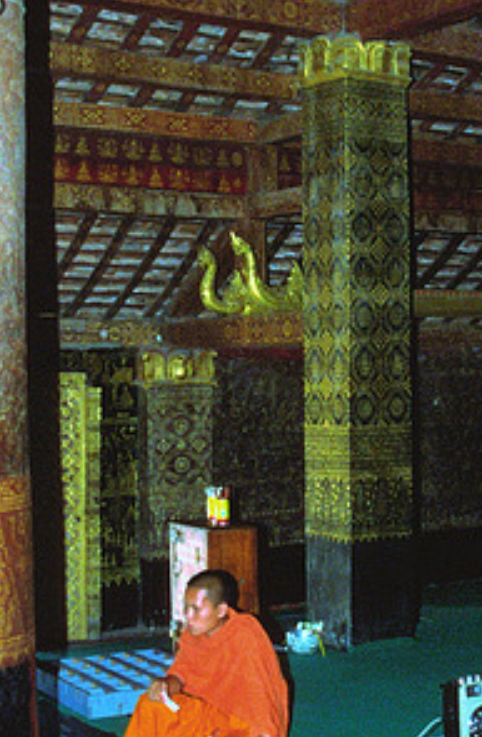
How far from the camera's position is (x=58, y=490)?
9067mm

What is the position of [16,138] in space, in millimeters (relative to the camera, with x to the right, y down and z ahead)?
(-661, -679, 3936)

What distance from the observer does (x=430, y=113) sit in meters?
11.5

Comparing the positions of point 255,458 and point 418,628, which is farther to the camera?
point 255,458

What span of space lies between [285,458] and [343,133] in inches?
127

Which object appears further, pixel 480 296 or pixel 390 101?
pixel 480 296

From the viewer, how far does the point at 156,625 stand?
9.78 metres

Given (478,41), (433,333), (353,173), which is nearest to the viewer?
(353,173)

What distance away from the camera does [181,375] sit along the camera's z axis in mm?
9911

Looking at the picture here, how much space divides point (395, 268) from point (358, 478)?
1.39 metres

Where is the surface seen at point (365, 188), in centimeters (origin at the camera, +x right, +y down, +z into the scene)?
(80, -116, 847)

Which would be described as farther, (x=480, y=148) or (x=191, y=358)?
(x=480, y=148)

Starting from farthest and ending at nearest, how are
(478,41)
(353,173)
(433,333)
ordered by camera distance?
(433,333)
(478,41)
(353,173)

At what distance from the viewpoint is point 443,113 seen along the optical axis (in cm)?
1161

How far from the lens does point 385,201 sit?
8.56 m

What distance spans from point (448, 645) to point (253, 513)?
2.67 meters

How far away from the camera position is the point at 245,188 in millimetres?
12980

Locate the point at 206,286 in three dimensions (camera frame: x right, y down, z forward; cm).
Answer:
(-26, -61, 985)

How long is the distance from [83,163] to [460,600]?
5.18 m

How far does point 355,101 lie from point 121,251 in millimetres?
5910

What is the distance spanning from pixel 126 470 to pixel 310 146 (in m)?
2.73

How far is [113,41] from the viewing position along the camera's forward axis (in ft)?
34.8

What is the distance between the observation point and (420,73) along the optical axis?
12186mm
